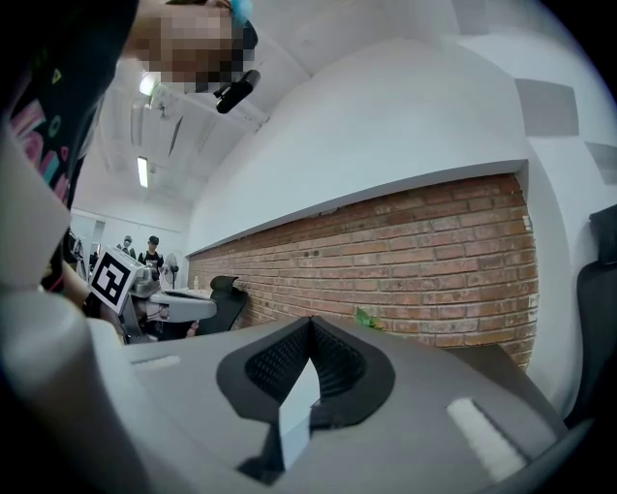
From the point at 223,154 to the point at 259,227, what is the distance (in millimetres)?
2093

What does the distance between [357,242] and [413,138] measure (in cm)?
52.1

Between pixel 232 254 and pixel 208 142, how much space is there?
75.33 inches

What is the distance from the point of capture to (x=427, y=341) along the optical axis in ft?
1.363

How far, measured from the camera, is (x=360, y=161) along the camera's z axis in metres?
0.570

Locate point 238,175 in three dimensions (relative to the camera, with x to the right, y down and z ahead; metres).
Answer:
(-0.781, -0.790, 1.456)

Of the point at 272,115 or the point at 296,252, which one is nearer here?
the point at 296,252

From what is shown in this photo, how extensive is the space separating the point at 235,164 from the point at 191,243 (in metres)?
2.304

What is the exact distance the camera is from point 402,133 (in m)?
0.454

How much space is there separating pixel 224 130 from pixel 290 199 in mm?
1974

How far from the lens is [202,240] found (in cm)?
205.3

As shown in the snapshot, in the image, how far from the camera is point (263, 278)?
1100 millimetres

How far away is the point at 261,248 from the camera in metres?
1.179

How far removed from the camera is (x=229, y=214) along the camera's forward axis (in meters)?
1.419

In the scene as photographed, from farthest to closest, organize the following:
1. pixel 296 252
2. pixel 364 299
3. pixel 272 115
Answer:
pixel 272 115, pixel 296 252, pixel 364 299

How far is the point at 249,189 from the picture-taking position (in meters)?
1.201

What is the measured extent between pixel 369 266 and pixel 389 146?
1.740 ft

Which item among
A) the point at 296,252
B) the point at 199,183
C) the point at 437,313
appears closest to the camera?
the point at 437,313

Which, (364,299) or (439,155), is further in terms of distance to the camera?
(364,299)

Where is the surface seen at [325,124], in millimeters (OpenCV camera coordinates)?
(101, -749, 736)

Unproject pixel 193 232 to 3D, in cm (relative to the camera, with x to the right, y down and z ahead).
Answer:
(-259.2, -30.8, 282.2)

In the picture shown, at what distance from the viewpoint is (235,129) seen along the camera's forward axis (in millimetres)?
1637

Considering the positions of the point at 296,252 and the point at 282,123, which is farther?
the point at 282,123
